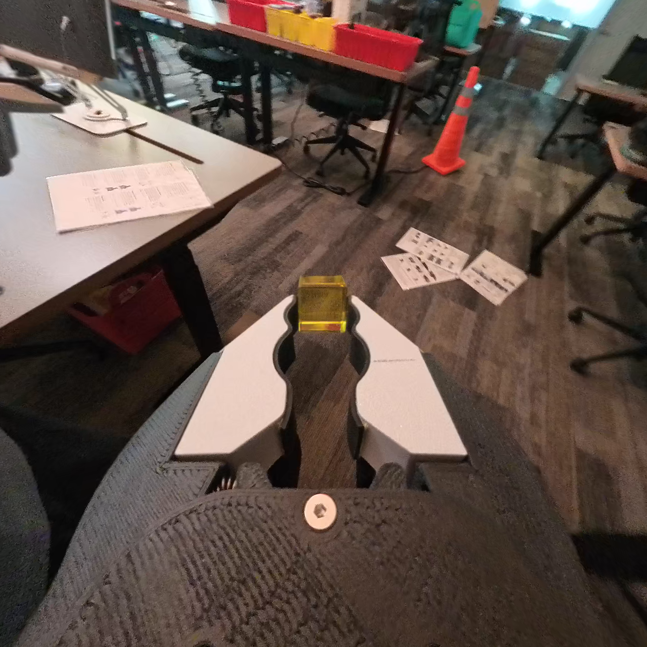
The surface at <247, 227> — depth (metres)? roughly 1.712 metres
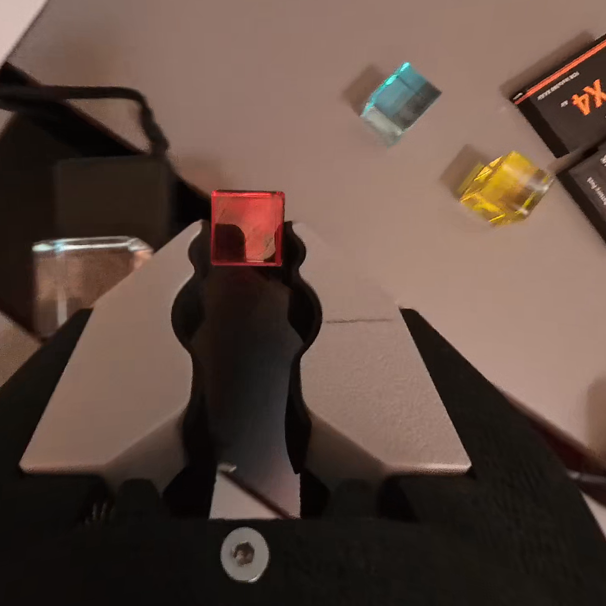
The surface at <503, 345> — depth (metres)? roughly 0.230 metres
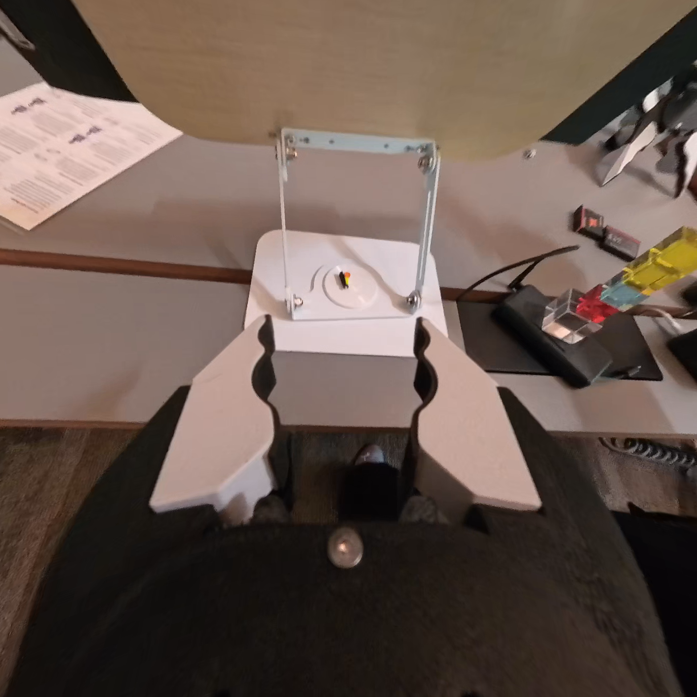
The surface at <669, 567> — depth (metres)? roughly 0.217 metres
